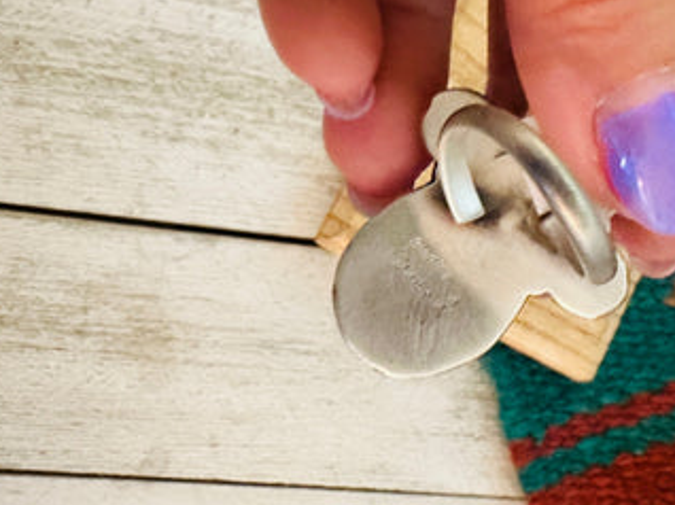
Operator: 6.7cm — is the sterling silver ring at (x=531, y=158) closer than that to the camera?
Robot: No
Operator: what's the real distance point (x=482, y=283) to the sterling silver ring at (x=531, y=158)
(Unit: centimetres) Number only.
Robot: 2.1
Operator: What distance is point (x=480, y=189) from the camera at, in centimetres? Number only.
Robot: 17.2
